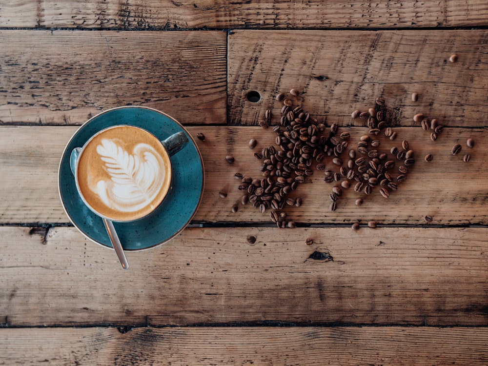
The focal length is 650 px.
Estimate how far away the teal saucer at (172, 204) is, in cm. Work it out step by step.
Opposite edges: (58, 178), (204, 178)
True size across the view ≈ 16.4 cm
Size in the image = 204 - 58 = 146 px
Distance from the camera = focal length * true size / size in the image = 650 * 16.4 / 146 = 73.0 cm
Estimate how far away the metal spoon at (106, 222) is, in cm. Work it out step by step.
Opposite edges: (73, 148), (125, 270)
True size across the view ≈ 14.7 cm
Size in the image = sqrt((125 - 73)^2 + (270 - 148)^2) = 133 px
Distance from the camera = focal length * true size / size in the image = 650 * 14.7 / 133 = 71.8 cm
